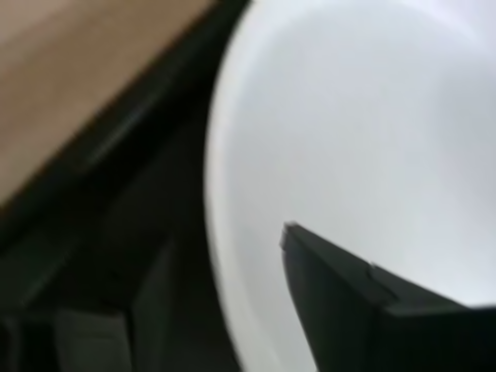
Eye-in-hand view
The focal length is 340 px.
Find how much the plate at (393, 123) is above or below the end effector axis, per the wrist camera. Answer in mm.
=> up by 26 mm
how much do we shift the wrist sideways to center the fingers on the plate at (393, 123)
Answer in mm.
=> right by 85 mm
